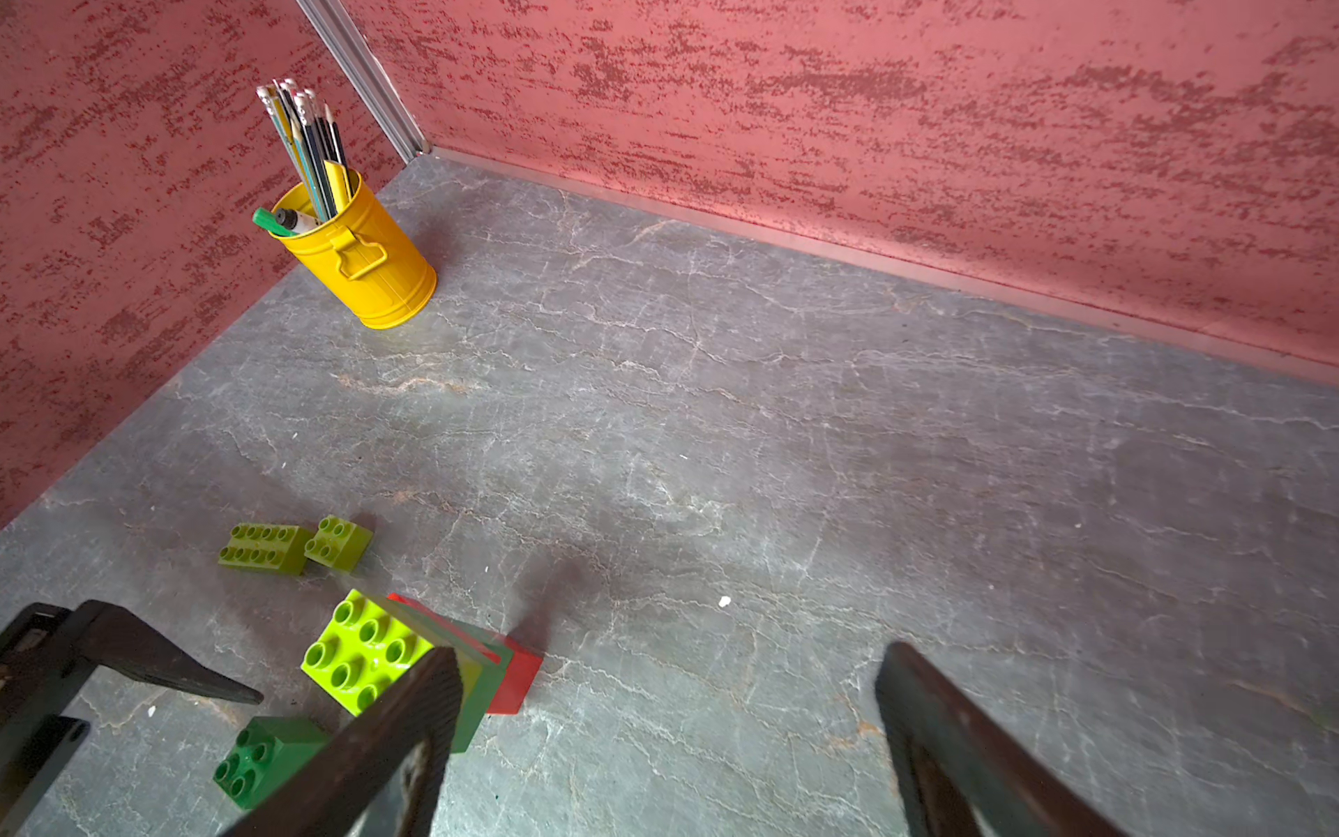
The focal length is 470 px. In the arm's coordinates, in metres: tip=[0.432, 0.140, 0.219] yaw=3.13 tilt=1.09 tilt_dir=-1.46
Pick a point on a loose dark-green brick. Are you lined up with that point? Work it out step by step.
Loose dark-green brick: at (266, 754)
Going straight down, the gripper lands at: (749, 734)
Error right in the picture ~ -0.270 m
Error up in the picture ~ -0.011 m
Picture right, in the arm's axes = (cos(yaw), sin(yaw)) = (cos(3.13), sin(3.13)) = (-1.000, 0.012)
Picture up, in the arm's axes = (-sin(yaw), cos(yaw)) = (-0.012, -1.000)
Move = error right * picture right + error up * picture up = -0.270 * (-1.000, 0.012) + (-0.011) * (-0.012, -1.000) = (0.270, 0.008) m
Goal = tip + move = (0.432, 0.140) + (0.270, 0.008) = (0.702, 0.148) m
Distance to move = sqrt(0.270**2 + 0.008**2) = 0.270 m
Lined up (within 0.02 m)? 0.270 >= 0.02, so no
